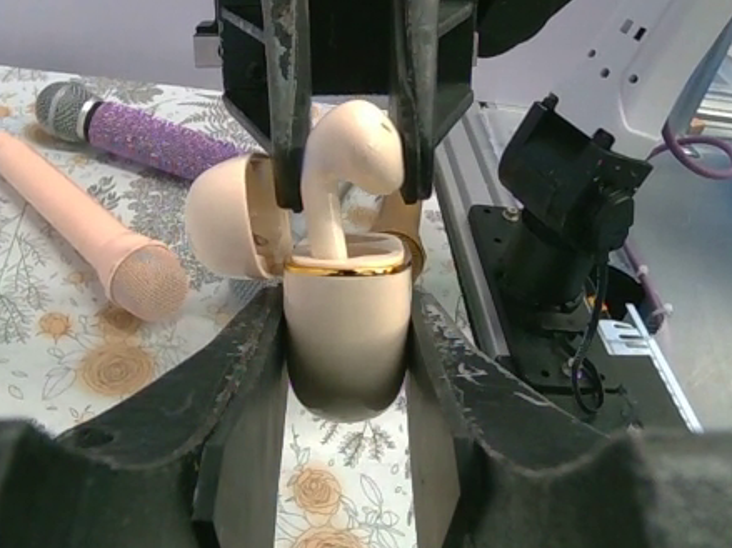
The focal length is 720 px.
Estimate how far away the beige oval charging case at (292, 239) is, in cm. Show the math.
Physical span ≈ 4.9 cm
Endpoints: (234, 158), (399, 388)
Span in the image = √((399 − 234)² + (388 − 158)²) = 283 px
Depth = focal length × physical span / span in the image = 720 × 4.9 / 283 = 12.5 cm
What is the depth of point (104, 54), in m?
0.736
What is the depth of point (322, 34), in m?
0.192
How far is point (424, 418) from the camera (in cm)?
9.6
